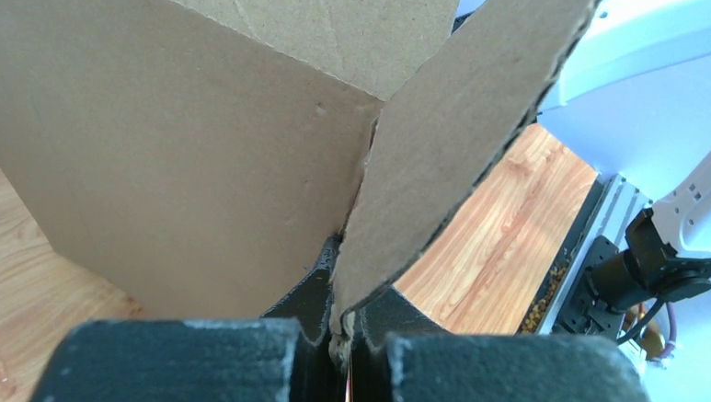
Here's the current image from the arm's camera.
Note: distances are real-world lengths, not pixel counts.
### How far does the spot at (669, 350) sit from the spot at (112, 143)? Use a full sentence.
The distance from the spot at (112, 143) to the spot at (669, 350) is 65 centimeters.

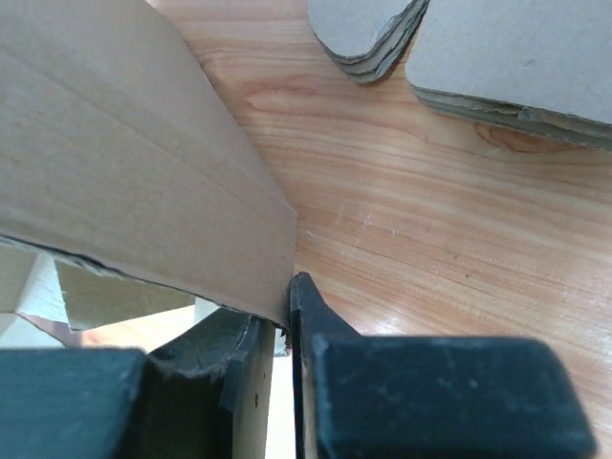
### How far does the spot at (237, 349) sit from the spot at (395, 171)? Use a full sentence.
The distance from the spot at (395, 171) to the spot at (237, 349) is 13 centimeters.

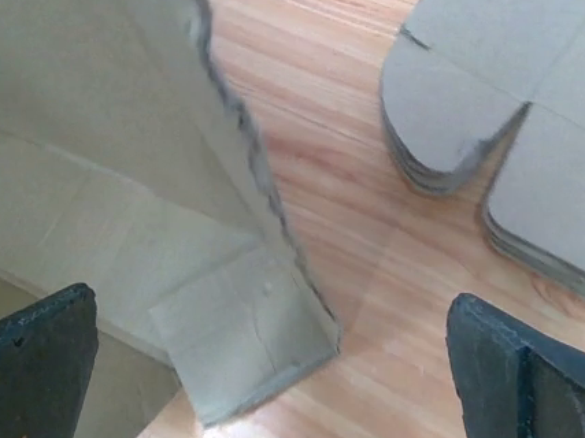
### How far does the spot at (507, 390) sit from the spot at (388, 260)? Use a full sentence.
The distance from the spot at (388, 260) to the spot at (507, 390) is 13 centimeters.

